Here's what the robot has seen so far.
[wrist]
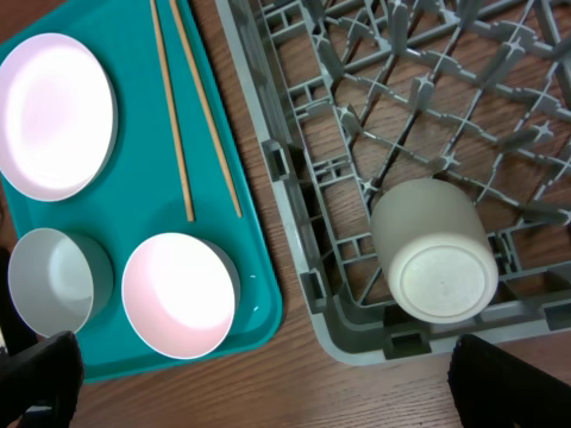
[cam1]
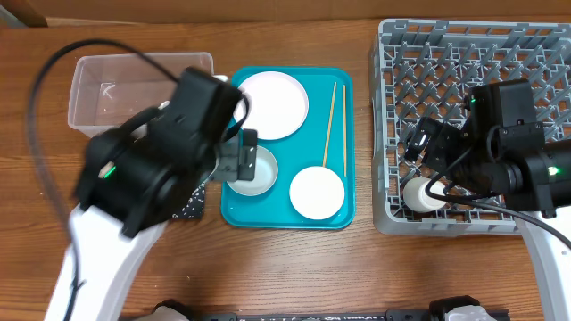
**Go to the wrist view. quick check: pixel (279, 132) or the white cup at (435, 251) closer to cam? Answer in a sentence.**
I'd say the white cup at (435, 251).

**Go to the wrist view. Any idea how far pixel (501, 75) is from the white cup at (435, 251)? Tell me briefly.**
Best guess: 151 mm.

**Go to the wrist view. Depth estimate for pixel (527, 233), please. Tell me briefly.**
Somewhere near 316 mm.

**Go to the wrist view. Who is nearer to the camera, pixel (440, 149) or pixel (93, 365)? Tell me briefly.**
Pixel (440, 149).

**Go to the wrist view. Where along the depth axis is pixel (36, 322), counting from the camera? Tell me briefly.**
411 mm or so.

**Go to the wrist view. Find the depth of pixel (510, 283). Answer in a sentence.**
It's 312 mm away.

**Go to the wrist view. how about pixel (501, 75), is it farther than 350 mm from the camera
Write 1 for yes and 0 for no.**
0

